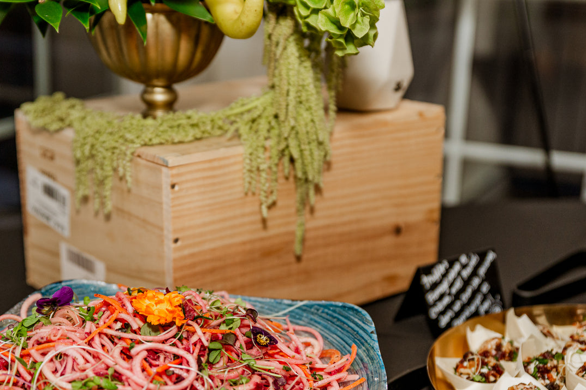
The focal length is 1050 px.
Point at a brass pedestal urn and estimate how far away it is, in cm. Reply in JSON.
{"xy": [159, 52], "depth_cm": 111.0}
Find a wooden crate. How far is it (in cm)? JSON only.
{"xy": [230, 225], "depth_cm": 112.7}
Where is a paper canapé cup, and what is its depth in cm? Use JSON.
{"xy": [525, 380], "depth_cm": 95.4}
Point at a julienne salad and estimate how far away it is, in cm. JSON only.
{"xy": [141, 375], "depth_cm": 84.0}
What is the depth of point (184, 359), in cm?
86.3
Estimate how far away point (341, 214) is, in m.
1.226
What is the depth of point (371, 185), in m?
1.238
